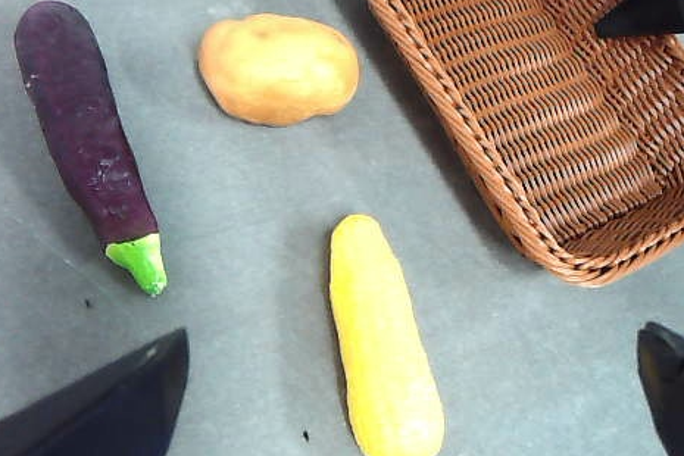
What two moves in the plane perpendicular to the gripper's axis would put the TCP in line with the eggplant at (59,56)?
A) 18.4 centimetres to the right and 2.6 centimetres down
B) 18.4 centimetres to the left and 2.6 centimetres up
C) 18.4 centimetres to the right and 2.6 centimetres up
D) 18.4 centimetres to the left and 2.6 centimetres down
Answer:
B
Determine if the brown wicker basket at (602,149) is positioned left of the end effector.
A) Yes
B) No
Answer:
B
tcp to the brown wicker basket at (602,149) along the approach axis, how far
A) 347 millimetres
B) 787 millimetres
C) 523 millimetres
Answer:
A
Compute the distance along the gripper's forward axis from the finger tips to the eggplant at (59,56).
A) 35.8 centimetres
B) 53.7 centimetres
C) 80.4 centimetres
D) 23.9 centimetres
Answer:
D
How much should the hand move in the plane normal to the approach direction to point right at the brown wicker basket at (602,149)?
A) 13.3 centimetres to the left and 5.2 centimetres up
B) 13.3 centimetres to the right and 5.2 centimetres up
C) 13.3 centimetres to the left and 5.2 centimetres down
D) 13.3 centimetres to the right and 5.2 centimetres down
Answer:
D
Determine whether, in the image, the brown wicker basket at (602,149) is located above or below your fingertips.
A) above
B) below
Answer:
A
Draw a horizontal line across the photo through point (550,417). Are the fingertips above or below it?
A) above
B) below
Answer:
A
